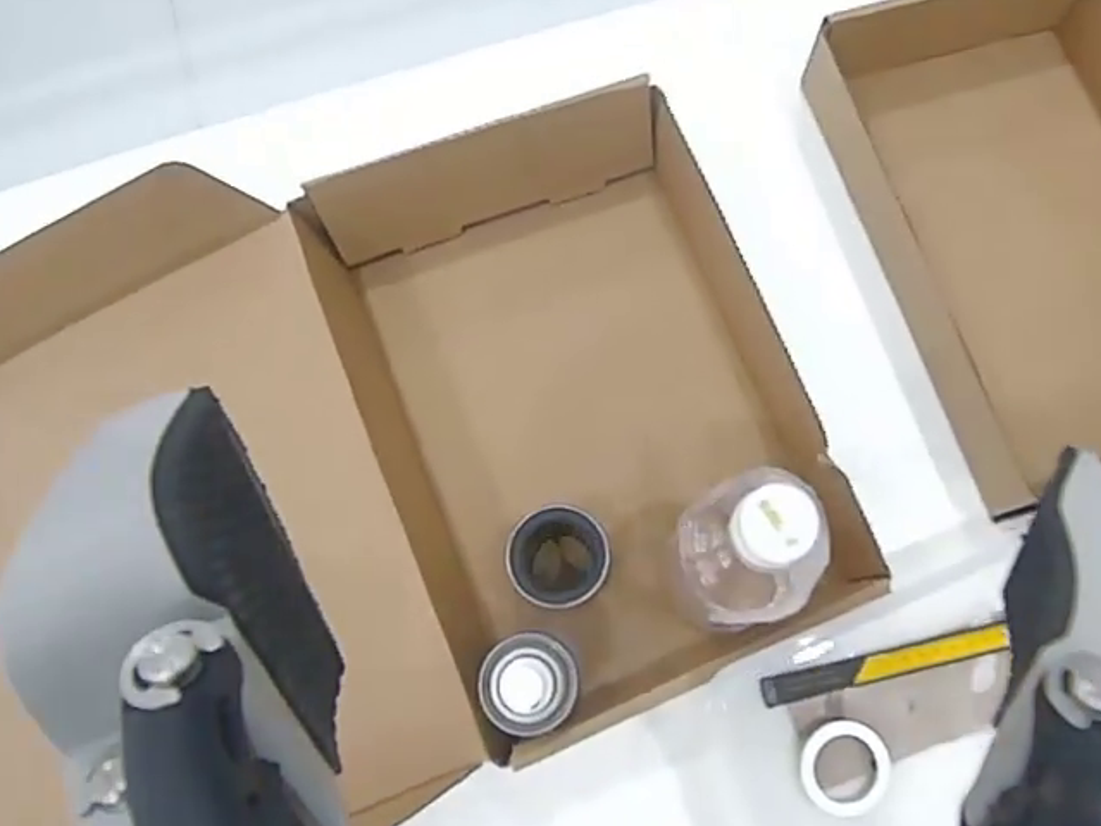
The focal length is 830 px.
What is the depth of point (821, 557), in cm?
33.3
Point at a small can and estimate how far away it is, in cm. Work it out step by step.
Position in the image: (528, 685)
Endpoints: (493, 720), (565, 648)
Apparent size = sqrt((565 - 493)^2 + (720 - 648)^2) = 102 px
True size ≈ 4.3 cm
Distance = focal length * true size / apparent size = 830 * 4.3 / 102 = 35.0 cm
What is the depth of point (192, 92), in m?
1.385
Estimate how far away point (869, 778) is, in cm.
45.5
